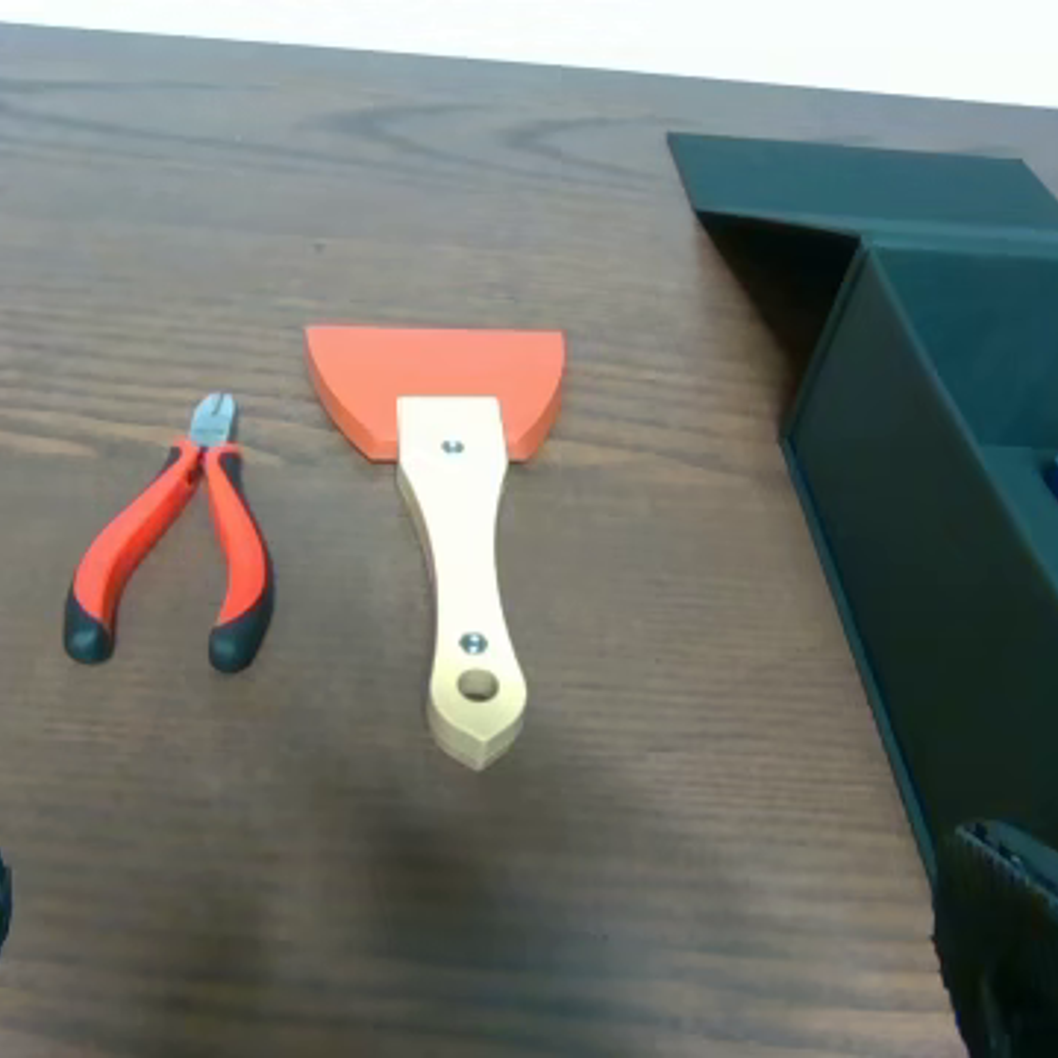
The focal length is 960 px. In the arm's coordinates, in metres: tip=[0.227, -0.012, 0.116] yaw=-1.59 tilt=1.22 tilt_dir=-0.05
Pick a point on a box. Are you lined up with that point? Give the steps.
Box: pixel (1006, 333)
Going straight down, the gripper lands: below the image
Gap right in the image ≈ 0.179 m
Gap up in the image ≈ 0.219 m
Image right, in the arm's axes = (cos(yaw), sin(yaw)) = (cos(-1.59), sin(-1.59)) = (-0.019, -1.000)
Image up, in the arm's axes = (-sin(yaw), cos(yaw)) = (1.000, -0.019)
Move = gap right · image right + gap up · image up = 0.179 · (-0.019, -1.000) + 0.219 · (1.000, -0.019) = (0.216, -0.183) m
Target = tip + move = (0.227, -0.012) + (0.216, -0.183) = (0.443, -0.195) m
Length of the move = √(0.216² + (-0.183)²) = 0.283 m
Lined up (within 0.02 m)? 0.283 ≥ 0.02, so no
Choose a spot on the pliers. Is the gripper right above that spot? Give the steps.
Pliers: pixel (204, 456)
Going straight down, the gripper lands: below the image
Gap right in the image ≈ -0.076 m
Gap up in the image ≈ 0.182 m
Image right, in the arm's axes = (cos(yaw), sin(yaw)) = (cos(-1.59), sin(-1.59)) = (-0.019, -1.000)
Image up, in the arm's axes = (-sin(yaw), cos(yaw)) = (1.000, -0.019)
Move = gap right · image right + gap up · image up = -0.076 · (-0.019, -1.000) + 0.182 · (1.000, -0.019) = (0.183, 0.073) m
Target = tip + move = (0.227, -0.012) + (0.183, 0.073) = (0.410, 0.061) m
Length of the move = √(0.183² + 0.073²) = 0.197 m
Lined up (within 0.02 m)? 0.197 ≥ 0.02, so no
